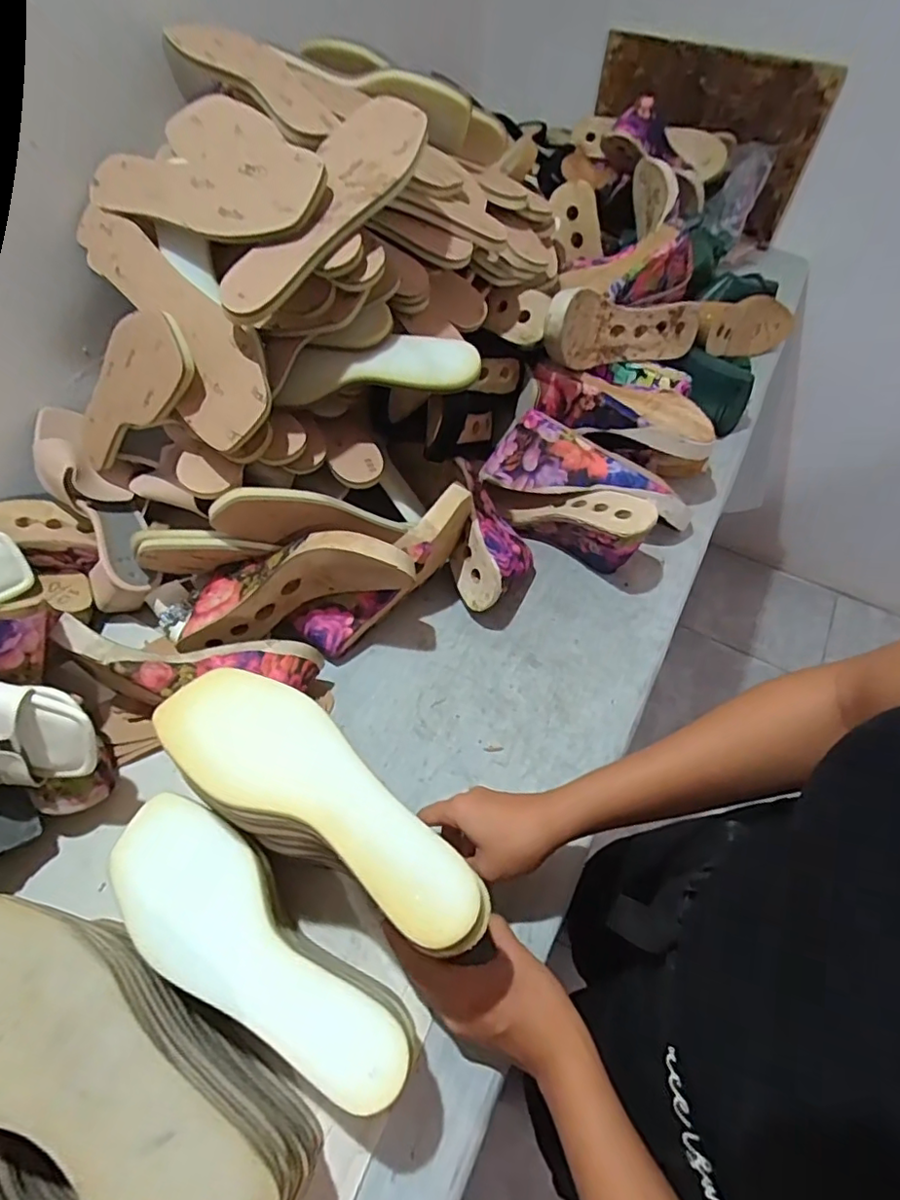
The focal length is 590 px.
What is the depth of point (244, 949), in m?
0.361
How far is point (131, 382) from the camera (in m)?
0.539
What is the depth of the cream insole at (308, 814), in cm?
36.6
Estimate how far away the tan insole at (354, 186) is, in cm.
48.3
